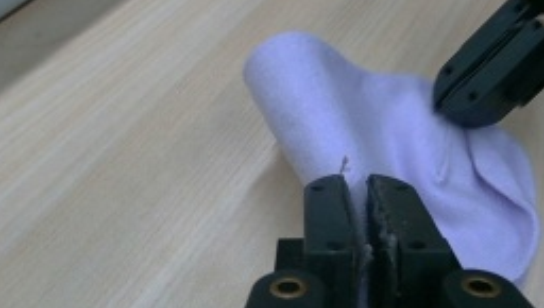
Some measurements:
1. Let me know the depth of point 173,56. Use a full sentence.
Seen from the camera, point 173,56 lies at a depth of 20.0cm.
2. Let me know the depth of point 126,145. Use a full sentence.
Seen from the camera, point 126,145 lies at a depth of 17.5cm.
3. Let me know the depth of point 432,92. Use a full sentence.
Seen from the camera, point 432,92 lies at a depth of 15.1cm.
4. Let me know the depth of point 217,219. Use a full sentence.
Seen from the camera, point 217,219 lies at a depth of 15.9cm.
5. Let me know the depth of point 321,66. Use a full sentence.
Seen from the camera, point 321,66 lies at a depth of 11.5cm.
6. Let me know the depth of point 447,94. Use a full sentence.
Seen from the camera, point 447,94 lies at a depth of 14.4cm.
